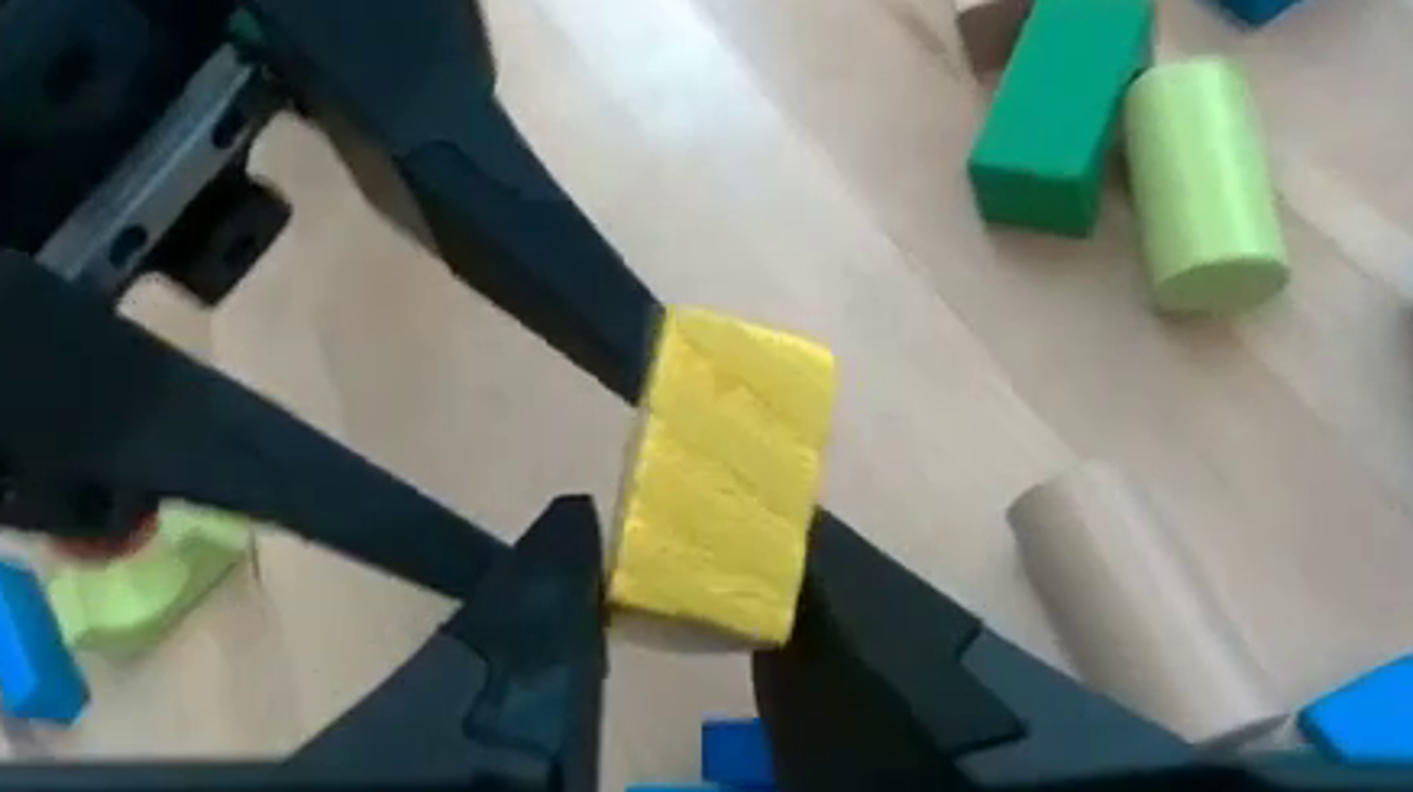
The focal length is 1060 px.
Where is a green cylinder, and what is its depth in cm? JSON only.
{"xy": [1194, 127], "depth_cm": 25.7}
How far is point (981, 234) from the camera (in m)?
0.302
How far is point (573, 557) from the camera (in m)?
0.086
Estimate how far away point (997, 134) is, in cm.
27.9
